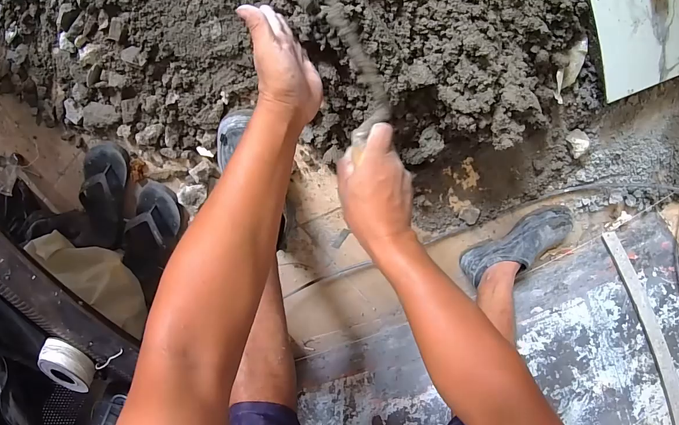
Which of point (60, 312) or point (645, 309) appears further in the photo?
point (645, 309)

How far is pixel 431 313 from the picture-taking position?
330 millimetres

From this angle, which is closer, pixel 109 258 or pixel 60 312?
pixel 60 312

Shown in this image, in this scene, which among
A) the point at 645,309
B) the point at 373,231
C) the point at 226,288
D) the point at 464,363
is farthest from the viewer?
the point at 645,309

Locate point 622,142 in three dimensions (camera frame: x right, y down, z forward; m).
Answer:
(0.561, -0.146, 0.537)

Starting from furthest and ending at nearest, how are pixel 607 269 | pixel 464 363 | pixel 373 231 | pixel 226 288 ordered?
pixel 607 269
pixel 373 231
pixel 464 363
pixel 226 288

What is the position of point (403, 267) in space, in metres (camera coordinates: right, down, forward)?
(0.064, 0.055, 0.351)

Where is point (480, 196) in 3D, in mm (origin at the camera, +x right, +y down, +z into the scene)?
(273, -32, 653)

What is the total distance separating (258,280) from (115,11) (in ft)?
1.53

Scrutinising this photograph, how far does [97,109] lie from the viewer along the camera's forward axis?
19.93 inches

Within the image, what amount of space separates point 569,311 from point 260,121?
77.3cm

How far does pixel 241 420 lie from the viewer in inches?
16.98

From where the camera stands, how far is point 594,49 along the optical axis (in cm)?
40.1

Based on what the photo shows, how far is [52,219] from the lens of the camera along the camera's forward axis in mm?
671

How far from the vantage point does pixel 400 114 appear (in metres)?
0.47

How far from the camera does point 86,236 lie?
69.4 centimetres

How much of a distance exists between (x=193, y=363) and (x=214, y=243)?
0.09 meters

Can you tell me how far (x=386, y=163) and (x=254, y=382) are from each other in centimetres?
35.6

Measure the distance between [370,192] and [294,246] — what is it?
425 mm

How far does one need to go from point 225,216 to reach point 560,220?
2.113 ft

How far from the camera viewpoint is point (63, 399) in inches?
19.64

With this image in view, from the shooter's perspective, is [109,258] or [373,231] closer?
[373,231]

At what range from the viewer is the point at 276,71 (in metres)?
0.30
